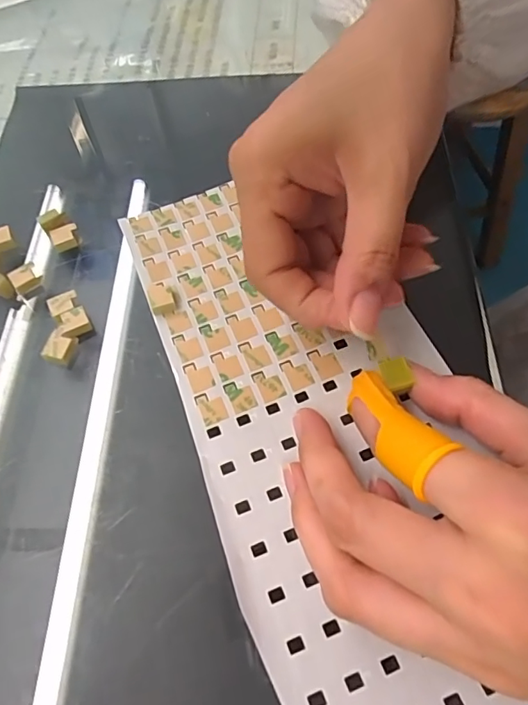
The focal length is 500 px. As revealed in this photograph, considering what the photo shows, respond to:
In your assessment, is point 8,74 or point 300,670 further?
point 8,74

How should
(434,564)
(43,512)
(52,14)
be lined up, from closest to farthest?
(434,564)
(52,14)
(43,512)

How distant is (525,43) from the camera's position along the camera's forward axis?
0.227 meters

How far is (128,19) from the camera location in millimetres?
327

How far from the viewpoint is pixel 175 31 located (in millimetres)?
319

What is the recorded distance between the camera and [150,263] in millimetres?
227

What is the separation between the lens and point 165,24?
322 millimetres

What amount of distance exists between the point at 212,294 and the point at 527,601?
152 millimetres

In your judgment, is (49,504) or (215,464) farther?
(49,504)

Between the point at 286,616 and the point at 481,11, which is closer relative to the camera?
the point at 286,616

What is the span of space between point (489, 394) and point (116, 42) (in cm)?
30.9

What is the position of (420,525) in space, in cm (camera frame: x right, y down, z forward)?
(4.1, 4.6, 13.9)

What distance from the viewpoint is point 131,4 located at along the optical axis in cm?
34.0

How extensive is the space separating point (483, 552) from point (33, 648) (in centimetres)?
100.9

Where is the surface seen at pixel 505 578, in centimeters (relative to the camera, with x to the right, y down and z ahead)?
(5.5, 5.2, 12.0)

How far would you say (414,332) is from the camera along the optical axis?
0.204 meters

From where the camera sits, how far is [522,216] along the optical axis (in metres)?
1.296

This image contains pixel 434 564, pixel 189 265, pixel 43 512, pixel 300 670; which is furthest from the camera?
pixel 43 512

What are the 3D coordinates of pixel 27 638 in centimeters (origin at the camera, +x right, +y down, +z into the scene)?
(-42.0, 50.4, 89.2)

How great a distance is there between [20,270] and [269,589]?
0.168 m

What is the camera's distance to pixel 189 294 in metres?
0.219

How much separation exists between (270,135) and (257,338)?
7.9 centimetres

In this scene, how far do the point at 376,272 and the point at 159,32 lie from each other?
25.9 centimetres
